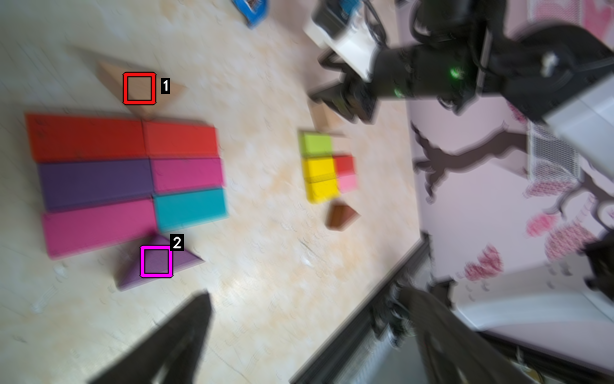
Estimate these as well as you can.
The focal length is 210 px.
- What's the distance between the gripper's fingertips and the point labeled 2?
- 13.7 centimeters
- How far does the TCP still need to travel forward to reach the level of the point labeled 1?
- 11.4 centimeters
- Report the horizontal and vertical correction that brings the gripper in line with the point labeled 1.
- 12.9 centimeters left, 7.5 centimeters up
